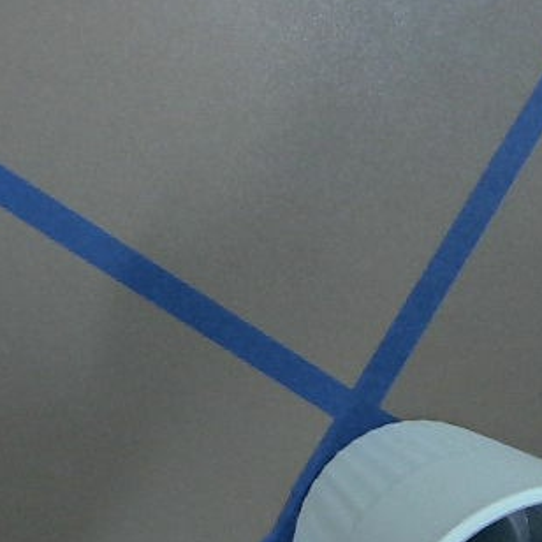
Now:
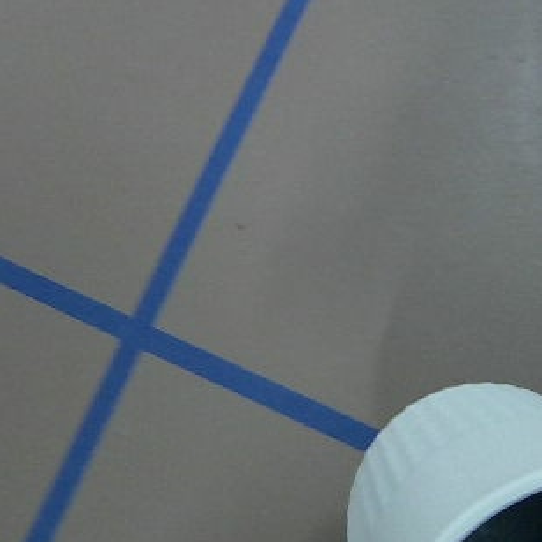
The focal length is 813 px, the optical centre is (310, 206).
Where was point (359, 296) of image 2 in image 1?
out of view
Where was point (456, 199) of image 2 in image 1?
out of view
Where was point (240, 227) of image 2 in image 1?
out of view
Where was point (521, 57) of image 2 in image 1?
out of view
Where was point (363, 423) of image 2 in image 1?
out of view
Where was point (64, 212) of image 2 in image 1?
out of view
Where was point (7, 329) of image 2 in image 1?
out of view
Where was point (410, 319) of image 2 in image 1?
out of view
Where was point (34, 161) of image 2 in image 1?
out of view
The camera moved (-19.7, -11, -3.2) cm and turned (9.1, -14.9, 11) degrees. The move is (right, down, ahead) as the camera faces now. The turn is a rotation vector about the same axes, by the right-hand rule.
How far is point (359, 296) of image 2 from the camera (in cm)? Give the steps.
In image 1: out of view, so can't triangulate
Depth ≈ 32.1 cm
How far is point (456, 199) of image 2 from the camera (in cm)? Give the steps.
In image 1: out of view, so can't triangulate
Depth ≈ 32.7 cm
